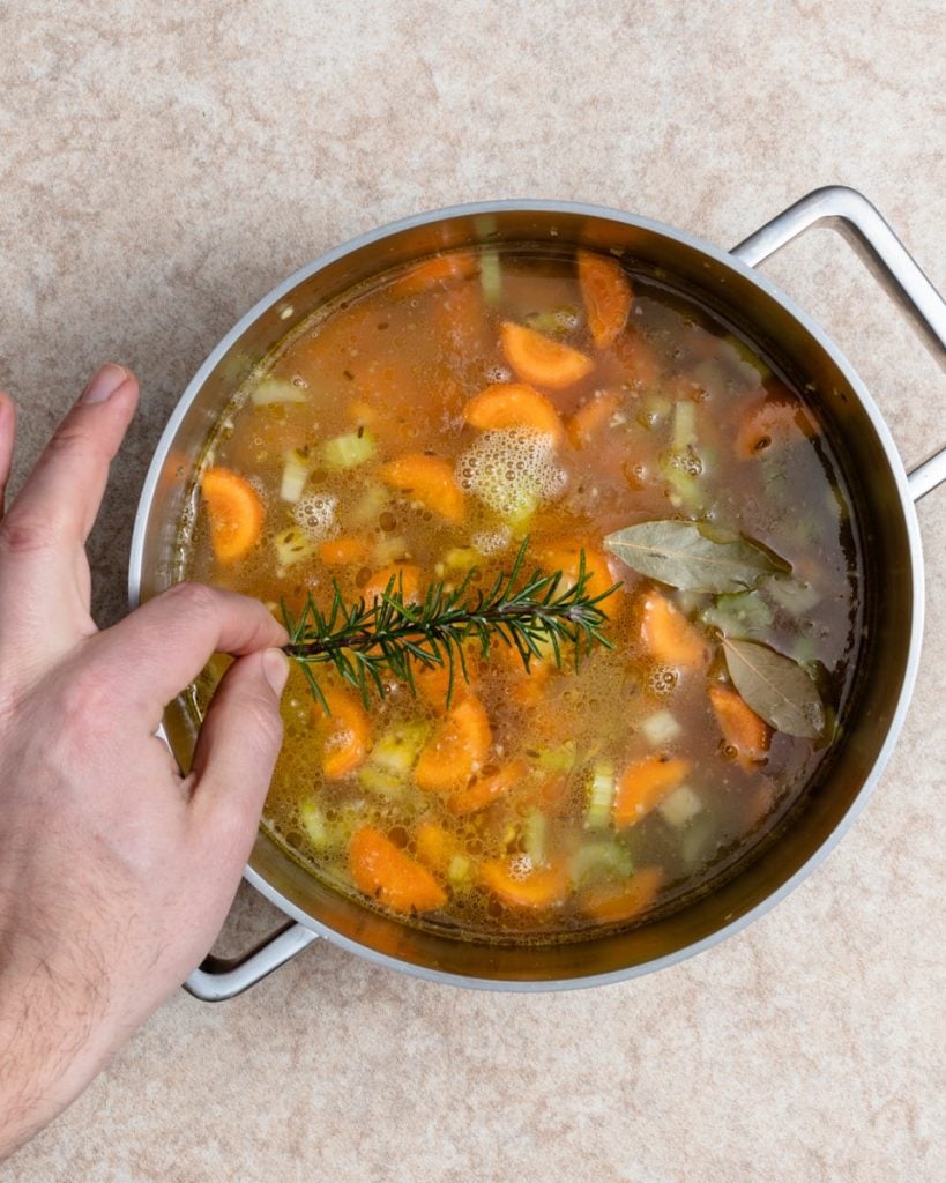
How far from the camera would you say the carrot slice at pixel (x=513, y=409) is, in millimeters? around 527 mm
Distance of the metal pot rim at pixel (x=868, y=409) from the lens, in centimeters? around 50.3 cm
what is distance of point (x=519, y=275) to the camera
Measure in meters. around 0.538 m
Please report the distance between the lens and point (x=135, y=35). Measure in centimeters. around 56.2 cm
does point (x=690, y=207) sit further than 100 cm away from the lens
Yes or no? no
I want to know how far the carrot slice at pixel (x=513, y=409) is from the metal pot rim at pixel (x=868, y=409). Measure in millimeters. around 108 mm
